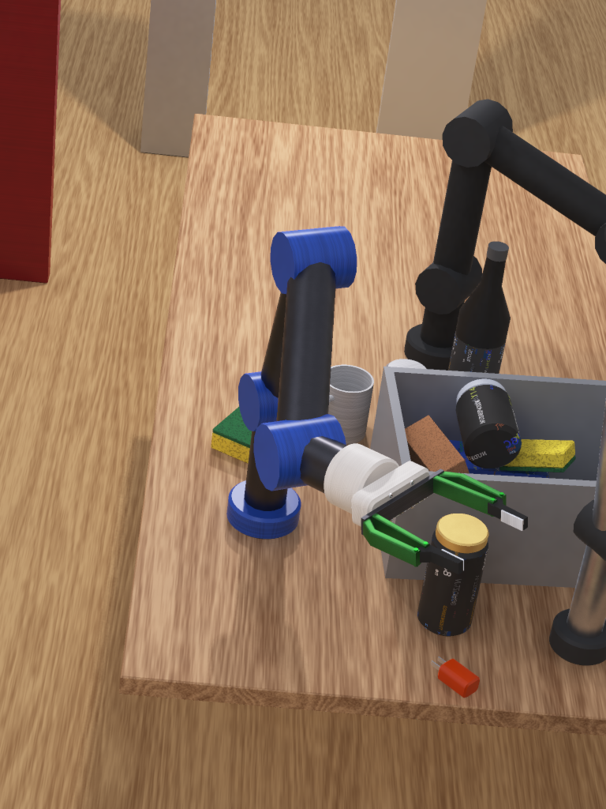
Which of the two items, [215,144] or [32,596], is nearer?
[32,596]

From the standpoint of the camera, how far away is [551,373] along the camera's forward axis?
2.828 meters

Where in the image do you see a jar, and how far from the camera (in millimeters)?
(447, 588), 2208 millimeters

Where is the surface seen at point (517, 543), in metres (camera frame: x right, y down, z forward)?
(0.284, 0.185, 2.323)

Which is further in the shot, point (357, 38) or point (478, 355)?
point (357, 38)

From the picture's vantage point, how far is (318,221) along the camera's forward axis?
10.411 ft

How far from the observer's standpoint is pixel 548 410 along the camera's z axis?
2.508 m

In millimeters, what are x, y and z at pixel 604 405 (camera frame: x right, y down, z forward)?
(432, 2, 2509)

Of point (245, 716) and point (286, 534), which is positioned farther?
point (245, 716)

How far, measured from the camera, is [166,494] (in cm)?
244.0

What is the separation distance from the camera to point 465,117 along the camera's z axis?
2.562 metres

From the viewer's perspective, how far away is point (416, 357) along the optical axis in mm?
2788

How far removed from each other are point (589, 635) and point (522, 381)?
413 millimetres

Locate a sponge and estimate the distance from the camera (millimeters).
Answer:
[543, 456], 2387 millimeters

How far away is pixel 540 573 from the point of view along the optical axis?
235.5cm

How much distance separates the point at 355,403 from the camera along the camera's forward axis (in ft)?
8.378

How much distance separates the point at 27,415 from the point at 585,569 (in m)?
1.739

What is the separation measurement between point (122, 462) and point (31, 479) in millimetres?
193

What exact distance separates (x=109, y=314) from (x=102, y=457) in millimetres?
565
